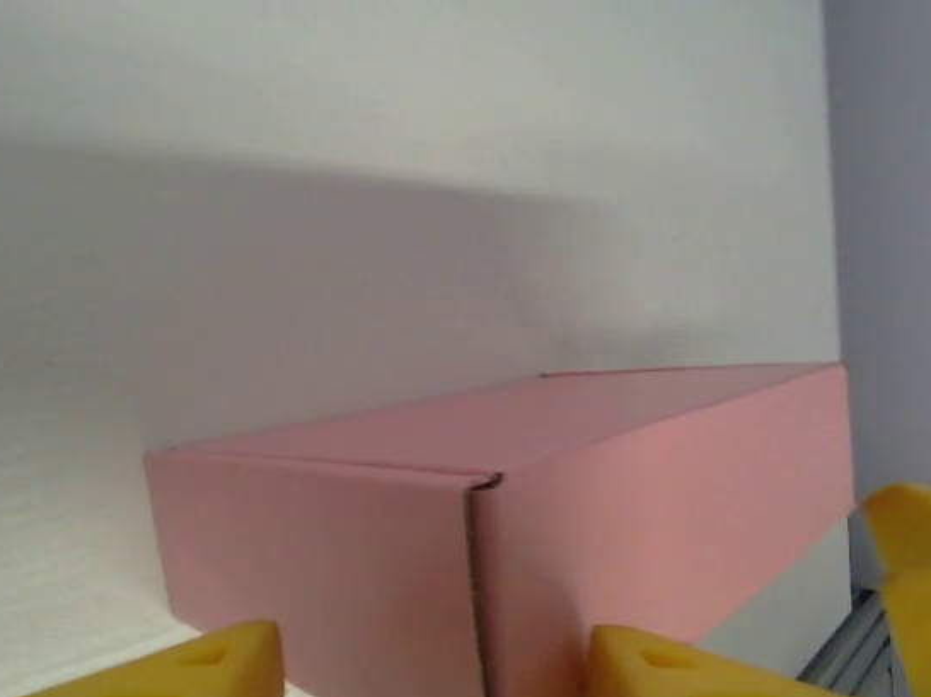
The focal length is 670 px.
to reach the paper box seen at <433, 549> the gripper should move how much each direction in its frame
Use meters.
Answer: 0.002 m left; 0.020 m up; 0.002 m back
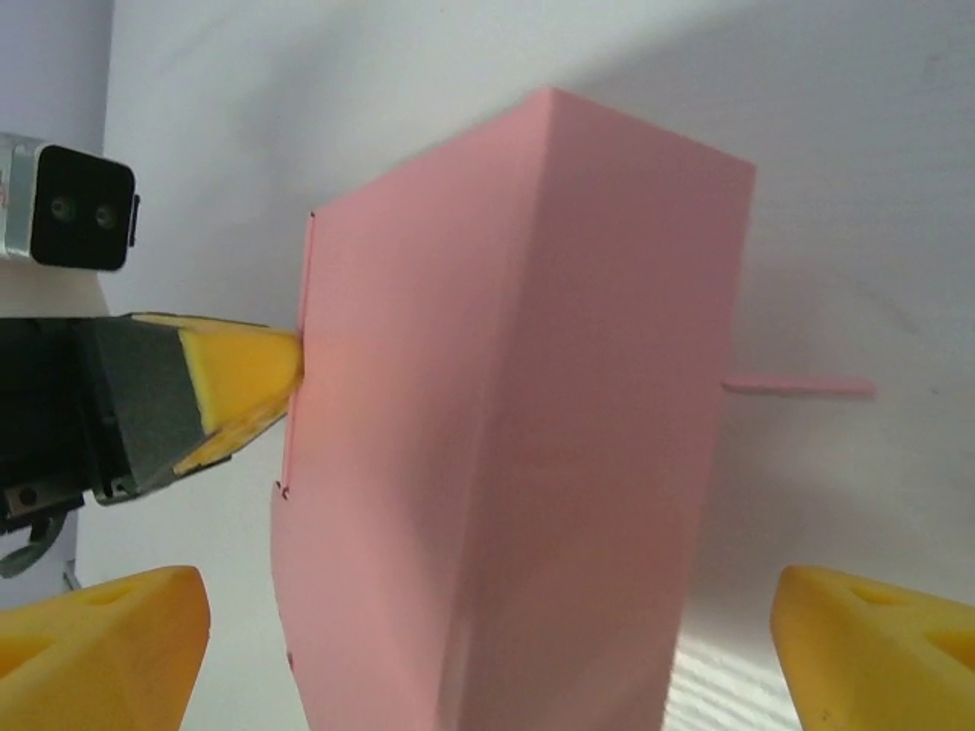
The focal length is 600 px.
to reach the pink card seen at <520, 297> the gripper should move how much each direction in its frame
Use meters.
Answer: 0.003 m right; 0.048 m up; 0.003 m forward
